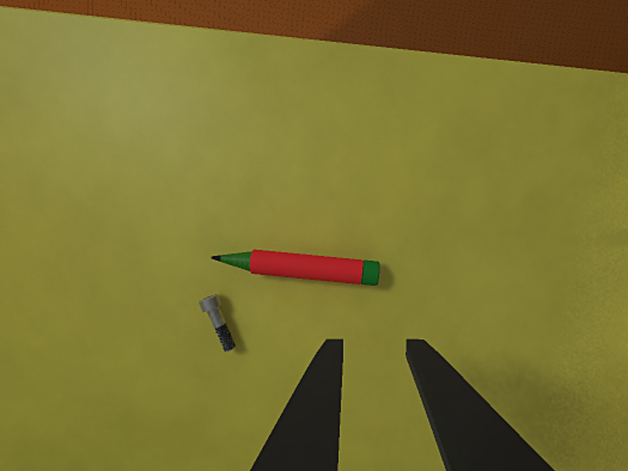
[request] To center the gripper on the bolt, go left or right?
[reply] left
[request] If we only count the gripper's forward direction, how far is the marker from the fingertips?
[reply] about 100 millimetres
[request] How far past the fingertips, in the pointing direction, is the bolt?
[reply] about 105 millimetres
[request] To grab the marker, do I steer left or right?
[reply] left
